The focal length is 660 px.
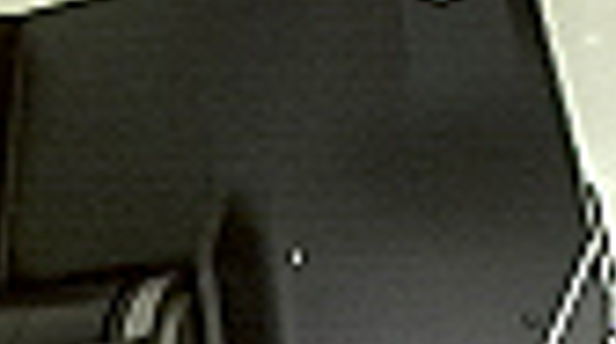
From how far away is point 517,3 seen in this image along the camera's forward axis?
0.420 m

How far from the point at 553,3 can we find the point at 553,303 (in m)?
0.398

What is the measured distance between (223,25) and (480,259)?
229 millimetres

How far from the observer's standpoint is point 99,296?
14.42 inches

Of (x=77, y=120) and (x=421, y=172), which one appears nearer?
(x=421, y=172)

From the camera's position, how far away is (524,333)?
390 mm

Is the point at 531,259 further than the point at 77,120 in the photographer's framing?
No

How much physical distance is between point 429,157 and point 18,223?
0.317 meters

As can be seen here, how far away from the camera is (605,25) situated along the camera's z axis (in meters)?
0.668

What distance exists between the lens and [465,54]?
16.60 inches

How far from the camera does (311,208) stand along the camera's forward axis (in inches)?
16.58

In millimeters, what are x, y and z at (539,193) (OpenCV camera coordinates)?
(138, 13, 402)

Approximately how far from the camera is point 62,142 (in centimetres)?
51.8

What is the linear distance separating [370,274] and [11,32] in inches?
14.49

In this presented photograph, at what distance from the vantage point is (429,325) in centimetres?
40.0

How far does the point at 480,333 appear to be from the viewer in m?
0.394

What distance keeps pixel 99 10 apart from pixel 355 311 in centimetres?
33.2

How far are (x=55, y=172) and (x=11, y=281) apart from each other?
8.9cm

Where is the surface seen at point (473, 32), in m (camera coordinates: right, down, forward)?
(0.105, -0.089, 0.422)

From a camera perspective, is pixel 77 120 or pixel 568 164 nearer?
pixel 568 164

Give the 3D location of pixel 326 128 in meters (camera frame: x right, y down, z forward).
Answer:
(0.012, -0.029, 0.429)
